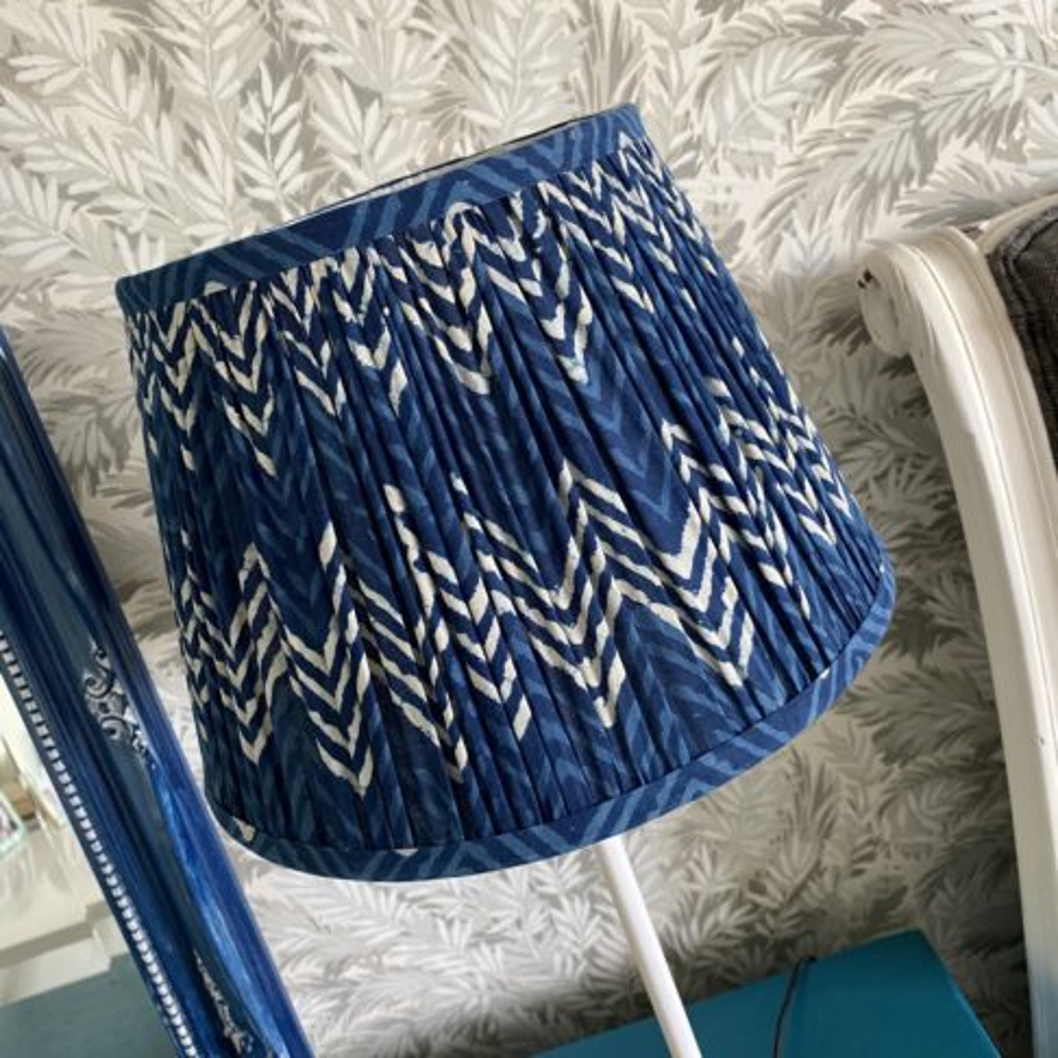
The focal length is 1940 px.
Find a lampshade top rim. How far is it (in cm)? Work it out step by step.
Location: (382, 212)
Endpoints: (120, 303), (638, 120)
Apparent span = √((638 − 120)² + (303 − 120)²) = 549 px
True span ≈ 21.5 cm
Depth = focal length × true span / apparent span = 1940 × 21.5 / 549 = 76.0 cm
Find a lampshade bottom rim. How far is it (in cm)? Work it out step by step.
Location: (599, 815)
Endpoints: (273, 860), (887, 625)
Apparent span = √((887 − 273)² + (860 − 625)²) = 657 px
True span ≈ 26.2 cm
Depth = focal length × true span / apparent span = 1940 × 26.2 / 657 = 77.4 cm
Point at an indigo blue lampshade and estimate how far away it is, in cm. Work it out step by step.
Location: (490, 512)
Endpoints: (360, 199), (614, 832)
Apparent span = √((614 − 360)² + (832 − 199)²) = 682 px
True span ≈ 27.1 cm
Depth = focal length × true span / apparent span = 1940 × 27.1 / 682 = 77.1 cm
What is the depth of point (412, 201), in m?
0.749
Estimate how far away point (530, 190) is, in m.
0.764
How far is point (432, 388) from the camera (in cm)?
76.2
